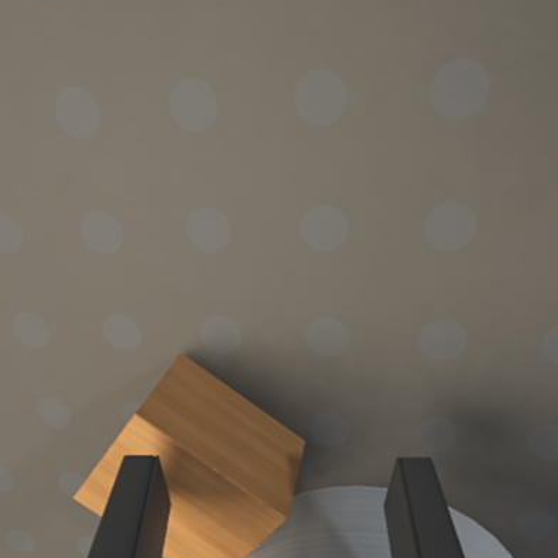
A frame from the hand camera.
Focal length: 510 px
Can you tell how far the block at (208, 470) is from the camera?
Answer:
around 0.127 m
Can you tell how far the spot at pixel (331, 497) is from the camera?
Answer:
around 0.157 m
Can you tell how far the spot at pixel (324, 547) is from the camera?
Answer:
around 0.140 m
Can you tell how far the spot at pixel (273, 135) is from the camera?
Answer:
around 0.128 m
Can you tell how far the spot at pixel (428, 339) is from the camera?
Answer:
around 0.138 m
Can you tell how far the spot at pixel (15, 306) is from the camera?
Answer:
around 0.160 m
